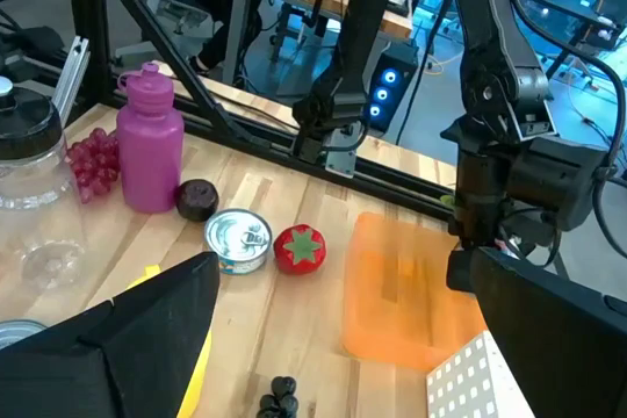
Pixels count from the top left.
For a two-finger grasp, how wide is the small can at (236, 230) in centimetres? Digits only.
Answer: 7.9
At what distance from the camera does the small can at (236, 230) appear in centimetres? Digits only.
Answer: 48.1
